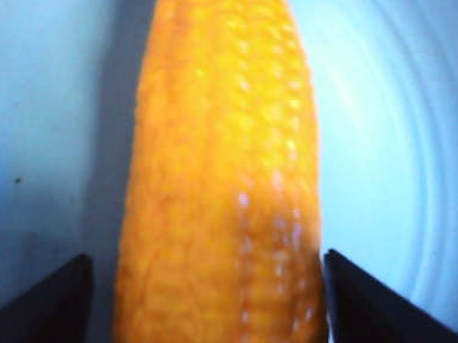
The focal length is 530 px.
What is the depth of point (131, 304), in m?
0.11
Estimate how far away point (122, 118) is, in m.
0.15
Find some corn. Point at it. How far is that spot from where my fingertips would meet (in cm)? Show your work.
Where the fingertips would meet: at (213, 267), depth ≈ 12.3 cm
Corn: at (217, 186), depth ≈ 11.1 cm
Ahead = object depth - fingertip depth = 11.1 - 12.3 = -1.2 cm
Right of the fingertips ≈ 0.1 cm
Down from the fingertips ≈ -2.0 cm
Distance = sqrt(ahead^2 + right^2 + down^2) = sqrt((-1.2)^2 + 0.1^2 + (-2.0)^2) = 2.3 cm
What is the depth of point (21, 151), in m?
0.14
